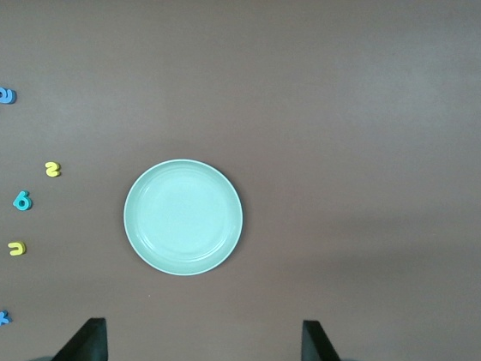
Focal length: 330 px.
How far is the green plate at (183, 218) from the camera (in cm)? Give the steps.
Real span ≈ 20.0 cm
Edge pixels: (123, 217), (243, 217)
Span in the image = 243 − 123 = 120 px
Depth = focal length × real span ÷ span in the image = 330 × 20.0 ÷ 120 = 55.0 cm
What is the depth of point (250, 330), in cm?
61.6
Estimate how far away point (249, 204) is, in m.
0.576
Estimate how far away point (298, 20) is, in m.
0.526
